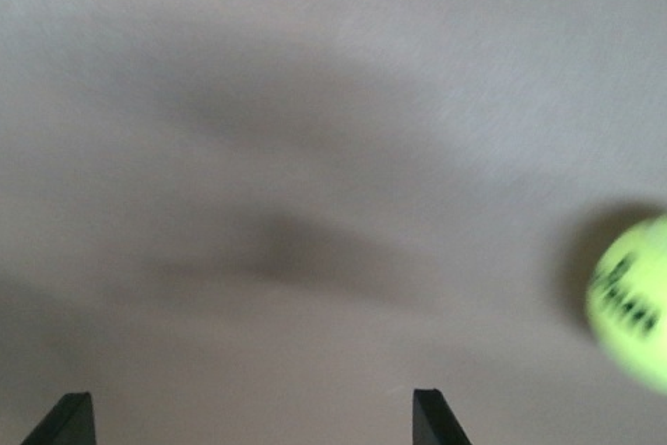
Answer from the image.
Q1. Does the end effector need a leftward or rightward shift to align with the tennis ball?
A1. right

Q2. How far forward must the end effector still travel before its fingertips draw level with the tennis ball, in m? Just the number.
A2. 0.027

Q3. My hand camera: how far up or down to the tennis ball from my aim, in m? Just the number. Count down as positive.
A3. -0.028

